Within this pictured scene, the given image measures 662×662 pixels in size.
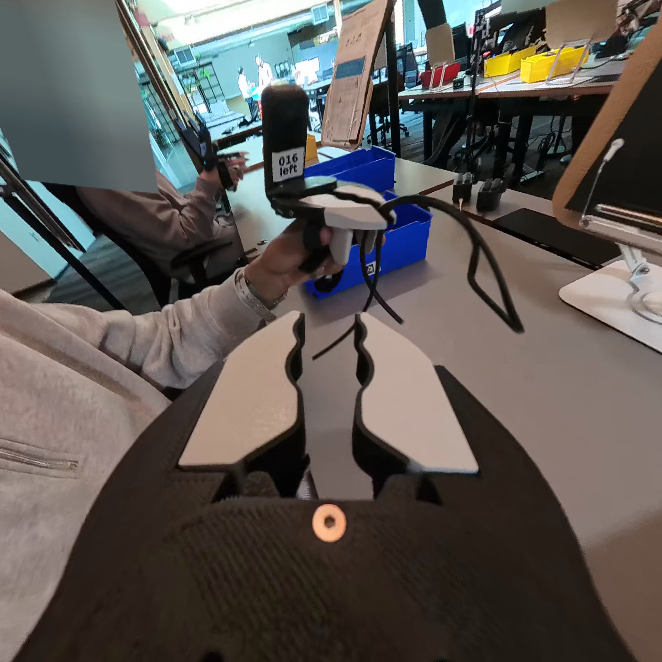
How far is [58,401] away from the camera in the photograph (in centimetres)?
28.5

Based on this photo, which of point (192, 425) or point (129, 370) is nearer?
point (192, 425)

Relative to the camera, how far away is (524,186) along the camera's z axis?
2319mm

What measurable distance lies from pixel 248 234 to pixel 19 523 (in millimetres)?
903

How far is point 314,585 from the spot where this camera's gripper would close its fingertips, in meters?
0.113

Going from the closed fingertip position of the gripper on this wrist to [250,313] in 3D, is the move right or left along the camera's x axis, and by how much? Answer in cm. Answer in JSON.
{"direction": "left", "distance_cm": 11.2}

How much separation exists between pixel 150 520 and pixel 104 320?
16.74 inches

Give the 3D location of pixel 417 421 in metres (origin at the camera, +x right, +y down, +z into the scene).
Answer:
(0.023, 0.025, 0.075)

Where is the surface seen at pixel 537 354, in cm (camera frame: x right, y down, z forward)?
(30.0, 3.5, 40.5)

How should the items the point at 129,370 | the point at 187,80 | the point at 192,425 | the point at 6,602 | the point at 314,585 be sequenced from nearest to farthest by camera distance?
the point at 314,585 < the point at 192,425 < the point at 6,602 < the point at 129,370 < the point at 187,80

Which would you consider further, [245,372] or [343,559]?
[245,372]

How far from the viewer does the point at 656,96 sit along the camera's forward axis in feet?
1.027

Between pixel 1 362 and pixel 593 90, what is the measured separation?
2.253 meters

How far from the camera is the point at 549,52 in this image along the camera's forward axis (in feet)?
5.478

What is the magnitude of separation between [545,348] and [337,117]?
1.290 metres

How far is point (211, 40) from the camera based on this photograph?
469.5 centimetres

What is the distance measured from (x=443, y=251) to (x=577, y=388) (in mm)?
390

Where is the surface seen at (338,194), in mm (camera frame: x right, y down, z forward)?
(8, -135, 274)

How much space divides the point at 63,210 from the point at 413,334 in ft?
17.425

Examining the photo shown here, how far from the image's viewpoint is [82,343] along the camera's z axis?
34.2 centimetres

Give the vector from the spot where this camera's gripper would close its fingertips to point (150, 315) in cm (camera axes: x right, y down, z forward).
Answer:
(-28.6, -1.7, 29.4)

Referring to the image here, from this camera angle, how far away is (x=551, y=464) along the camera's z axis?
307 millimetres

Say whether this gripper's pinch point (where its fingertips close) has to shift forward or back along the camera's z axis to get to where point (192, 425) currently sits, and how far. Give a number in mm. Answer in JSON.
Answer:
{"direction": "back", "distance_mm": 73}

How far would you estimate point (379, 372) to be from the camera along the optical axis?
0.304 ft

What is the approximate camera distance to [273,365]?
0.307 ft

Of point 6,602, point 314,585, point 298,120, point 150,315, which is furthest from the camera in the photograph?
point 150,315

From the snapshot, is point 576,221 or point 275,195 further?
point 576,221
